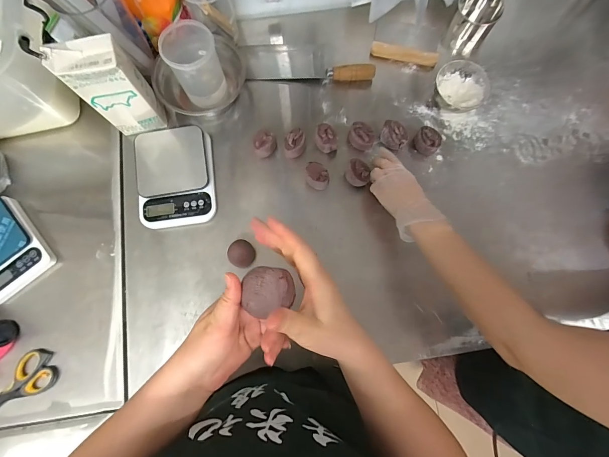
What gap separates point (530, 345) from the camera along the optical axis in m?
0.325

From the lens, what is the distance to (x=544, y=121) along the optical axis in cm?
65.1

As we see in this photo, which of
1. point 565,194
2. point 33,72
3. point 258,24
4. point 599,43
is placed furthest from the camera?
point 599,43

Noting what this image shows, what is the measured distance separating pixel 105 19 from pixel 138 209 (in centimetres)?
32.1

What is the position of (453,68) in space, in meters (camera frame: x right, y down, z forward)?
(0.311, -0.336, 0.631)

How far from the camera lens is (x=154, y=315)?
0.576 metres

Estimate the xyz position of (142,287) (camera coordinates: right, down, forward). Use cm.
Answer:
(-31.5, 11.3, 58.6)

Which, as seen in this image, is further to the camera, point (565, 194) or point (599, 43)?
point (599, 43)

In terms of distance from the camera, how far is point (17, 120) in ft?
1.984

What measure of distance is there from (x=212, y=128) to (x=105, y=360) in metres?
0.509

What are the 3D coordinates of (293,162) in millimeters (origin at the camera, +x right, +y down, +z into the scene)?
(-24, -143, 656)

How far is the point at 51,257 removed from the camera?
58.5 centimetres

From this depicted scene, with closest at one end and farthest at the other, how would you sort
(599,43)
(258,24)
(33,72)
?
(33,72)
(258,24)
(599,43)

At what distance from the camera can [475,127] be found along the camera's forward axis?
0.649 meters

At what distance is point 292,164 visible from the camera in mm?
656

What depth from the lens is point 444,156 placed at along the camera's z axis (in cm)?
63.3

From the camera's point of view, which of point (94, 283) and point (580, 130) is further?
point (580, 130)

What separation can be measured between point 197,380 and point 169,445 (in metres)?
0.062

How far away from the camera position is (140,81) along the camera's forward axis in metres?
0.542

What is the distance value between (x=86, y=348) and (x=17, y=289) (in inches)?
7.03

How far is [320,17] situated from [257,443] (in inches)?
33.79

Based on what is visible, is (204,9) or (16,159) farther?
(16,159)

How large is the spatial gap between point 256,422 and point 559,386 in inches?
12.00
